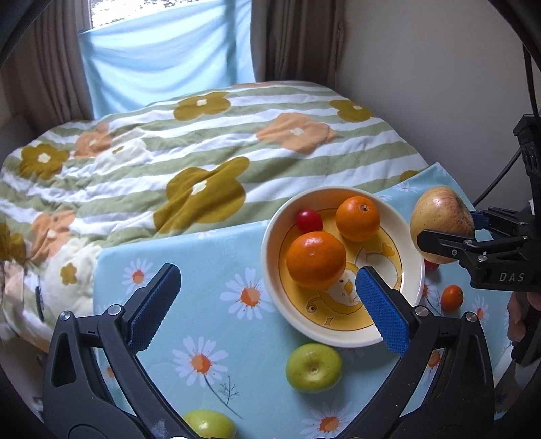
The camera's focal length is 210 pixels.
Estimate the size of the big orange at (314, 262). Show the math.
True size ≈ 6.0 cm
Edge pixels: (299, 285), (332, 235)
Size in pixels = sqrt((332 - 299)^2 + (285 - 235)^2) = 60 px
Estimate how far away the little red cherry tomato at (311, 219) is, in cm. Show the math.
True size ≈ 3.3 cm
Edge pixels: (295, 223), (321, 218)
Size in pixels = sqrt((321 - 295)^2 + (223 - 218)^2) = 26 px
Distance from the camera = focal length * true size / size in pixels = 210 * 3.3 / 26 = 26.7 cm
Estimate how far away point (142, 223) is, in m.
0.48
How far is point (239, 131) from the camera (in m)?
0.73
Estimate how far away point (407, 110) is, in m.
0.78
